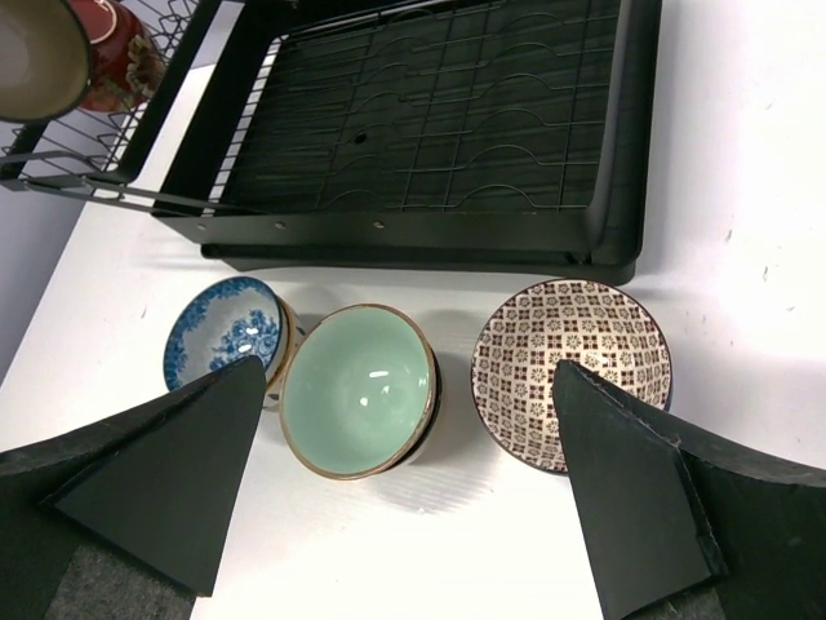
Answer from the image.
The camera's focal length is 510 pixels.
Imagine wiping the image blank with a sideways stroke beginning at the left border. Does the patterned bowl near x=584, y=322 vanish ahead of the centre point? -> No.
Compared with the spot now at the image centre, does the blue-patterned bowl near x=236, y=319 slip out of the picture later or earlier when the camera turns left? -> Later.
